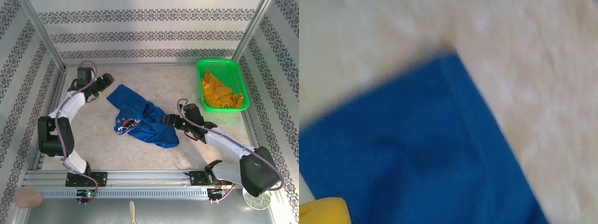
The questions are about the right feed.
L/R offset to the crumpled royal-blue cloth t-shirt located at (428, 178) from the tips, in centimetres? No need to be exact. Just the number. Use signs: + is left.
5

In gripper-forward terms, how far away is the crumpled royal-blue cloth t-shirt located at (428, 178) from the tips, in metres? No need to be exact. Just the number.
0.12

